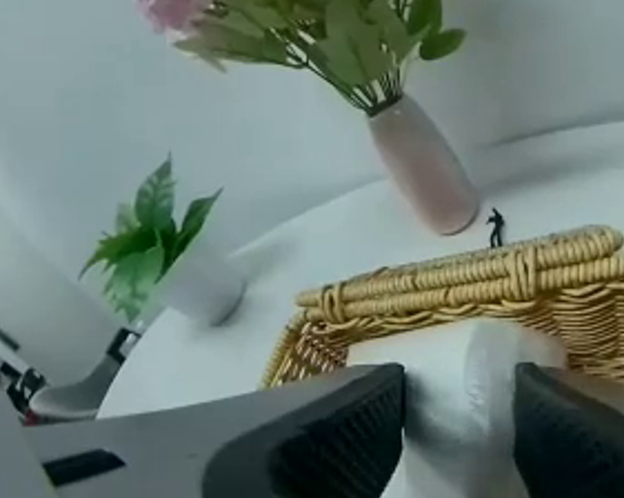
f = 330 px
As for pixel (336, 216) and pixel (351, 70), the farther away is pixel (336, 216).
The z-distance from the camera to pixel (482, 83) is 11.2 inches.
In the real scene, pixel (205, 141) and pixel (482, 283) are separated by 20.0 inches, point to point.
